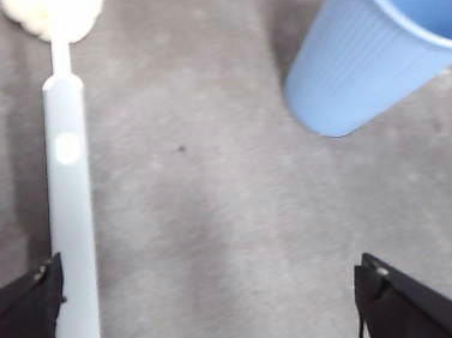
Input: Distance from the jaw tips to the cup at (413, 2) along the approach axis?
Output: 8.3 in
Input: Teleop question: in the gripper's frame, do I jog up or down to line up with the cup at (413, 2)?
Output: up
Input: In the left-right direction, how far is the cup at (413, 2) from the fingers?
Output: 4.6 in to the right
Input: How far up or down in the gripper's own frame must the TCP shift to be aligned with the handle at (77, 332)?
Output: 3.0 in down
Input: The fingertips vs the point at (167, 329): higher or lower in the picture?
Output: higher
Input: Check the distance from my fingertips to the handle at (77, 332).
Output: 4.8 in
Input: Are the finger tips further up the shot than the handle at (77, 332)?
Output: yes
